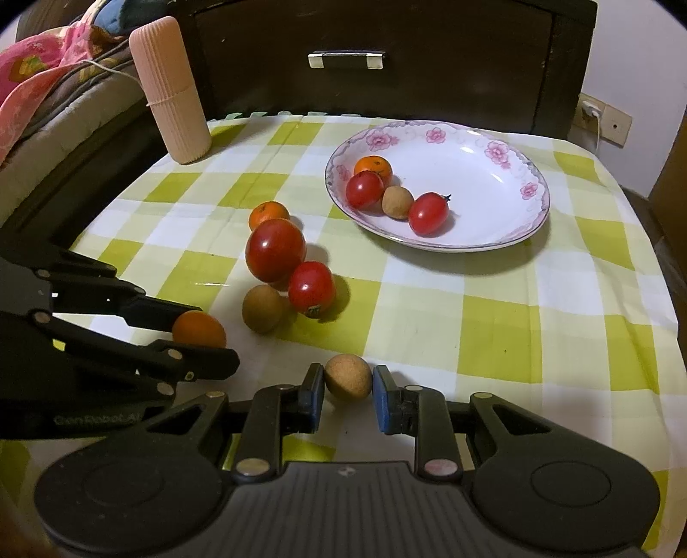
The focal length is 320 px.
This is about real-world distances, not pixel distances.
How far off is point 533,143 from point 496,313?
244 millimetres

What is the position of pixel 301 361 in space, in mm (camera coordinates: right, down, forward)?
(-26, 37, 187)

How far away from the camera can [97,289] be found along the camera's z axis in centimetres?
13.1

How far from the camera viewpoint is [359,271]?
22.2 centimetres

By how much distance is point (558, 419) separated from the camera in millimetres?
146

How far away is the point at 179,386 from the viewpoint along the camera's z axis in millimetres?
178

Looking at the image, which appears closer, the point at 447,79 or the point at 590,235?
the point at 590,235

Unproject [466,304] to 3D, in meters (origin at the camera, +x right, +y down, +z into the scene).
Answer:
(0.078, 0.004, 0.198)

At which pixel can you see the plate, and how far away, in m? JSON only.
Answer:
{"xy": [506, 240], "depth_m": 0.183}

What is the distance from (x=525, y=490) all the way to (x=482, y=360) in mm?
139

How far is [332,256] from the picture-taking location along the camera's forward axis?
0.761 ft

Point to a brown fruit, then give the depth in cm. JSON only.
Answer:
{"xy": [347, 377], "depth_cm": 13.4}

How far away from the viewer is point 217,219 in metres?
0.267

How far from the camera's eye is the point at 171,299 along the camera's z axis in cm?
21.9

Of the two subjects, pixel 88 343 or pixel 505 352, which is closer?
pixel 88 343

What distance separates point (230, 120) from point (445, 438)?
0.475m

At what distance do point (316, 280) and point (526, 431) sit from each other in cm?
14.4

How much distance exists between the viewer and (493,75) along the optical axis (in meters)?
0.261

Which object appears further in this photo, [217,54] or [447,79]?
[217,54]
